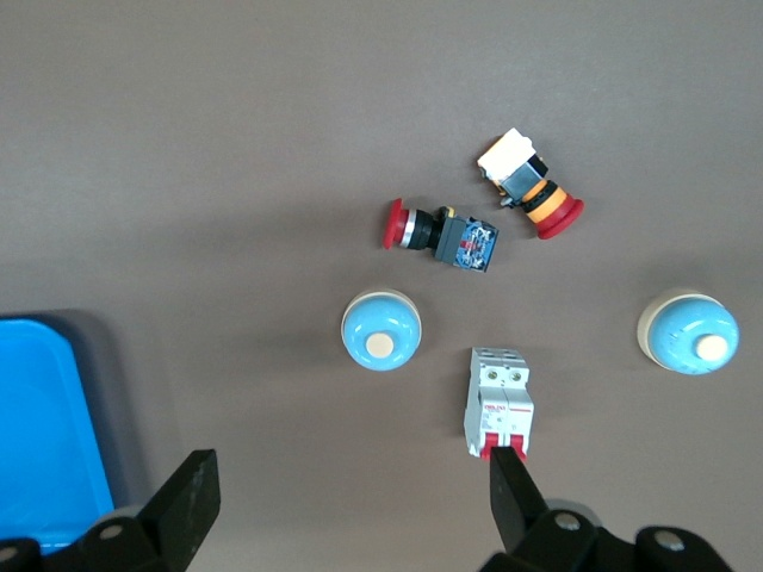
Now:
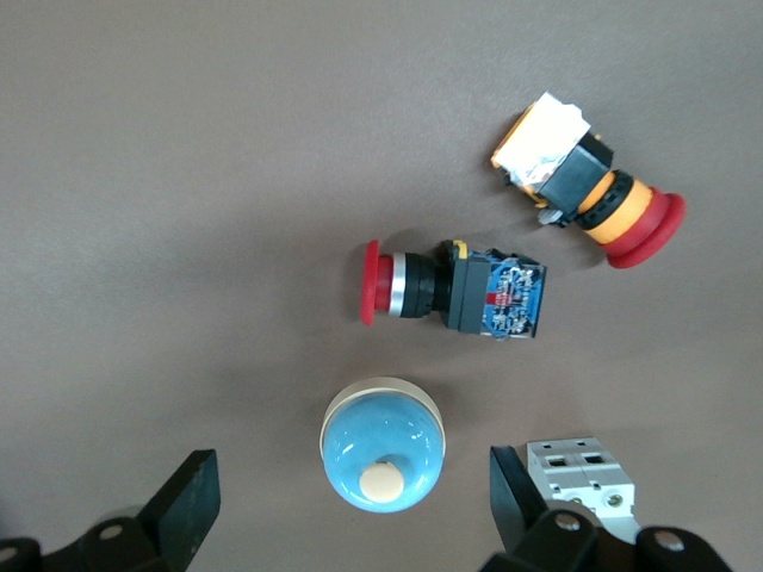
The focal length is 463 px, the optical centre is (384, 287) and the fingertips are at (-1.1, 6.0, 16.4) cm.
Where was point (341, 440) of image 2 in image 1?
[358, 318]
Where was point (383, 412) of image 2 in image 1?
[386, 306]
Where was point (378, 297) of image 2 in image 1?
[396, 232]
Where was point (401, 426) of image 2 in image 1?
[396, 316]
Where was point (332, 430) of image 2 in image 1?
[352, 312]
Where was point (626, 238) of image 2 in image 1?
[547, 220]
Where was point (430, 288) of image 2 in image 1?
[428, 232]
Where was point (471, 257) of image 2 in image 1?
[455, 218]
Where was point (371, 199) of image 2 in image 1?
[400, 174]
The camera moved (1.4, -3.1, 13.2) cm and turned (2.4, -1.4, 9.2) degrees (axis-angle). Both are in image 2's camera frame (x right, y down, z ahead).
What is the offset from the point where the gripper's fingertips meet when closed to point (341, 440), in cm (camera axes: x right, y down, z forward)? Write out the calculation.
Match in image 1: (358, 318)
Lens distortion: small
Without the rotation = (358, 318) rotated by (-2.4, 1.4, -9.2) degrees = (376, 340)
Parallax in y = 340 − 440 = -100 px
Pixels from centre = 340 − 287 = 53 px
Depth = (focal length × move down − pixels from centre × move ahead) / parallax = (463 × (-3.1) − 53 × 13.2) / (-100) = (-1435.3 − 699.6) / (-100) = -2134.9 / (-100) = 21.3 cm
Right of the camera = (x − centre x) × depth / focal length = (341 − 384) × 21.3 / 463 = -2.0 cm
Down from the camera = (y − centre y) × depth / focal length = (440 − 287) × 21.3 / 463 = 7.0 cm
From the fingertips = (right, down, depth) − fingertips = (-2.0, 7.0, 21.3) − (-1.1, 6.0, 16.4) = (-0.9, 1.0, 4.9) cm
Would closing now pinch that exact spot? no
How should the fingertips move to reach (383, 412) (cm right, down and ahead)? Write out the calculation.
Match in image 1: (386, 306)
Lens distortion: small
Without the rotation = (386, 306) rotated by (-2.4, 1.4, -9.2) degrees = (402, 324)
Parallax in y = 324 − 412 = -88 px
Pixels from centre = 324 − 287 = 37 px
Depth = (focal length × move down − pixels from centre × move ahead) / parallax = (463 × (-3.1) − 37 × 13.2) / (-88) = (-1435.3 − 488.4) / (-88) = -1923.7 / (-88) = 21.9 cm
Right of the camera = (x − centre x) × depth / focal length = (383 − 384) × 21.9 / 463 = 0.0 cm
Down from the camera = (y − centre y) × depth / focal length = (412 − 287) × 21.9 / 463 = 5.9 cm
From the fingertips = (right, down, depth) − fingertips = (0.0, 5.9, 21.9) − (-1.1, 6.0, 16.4) = (1.1, -0.1, 5.5) cm
Would closing now pinch that exact spot? no
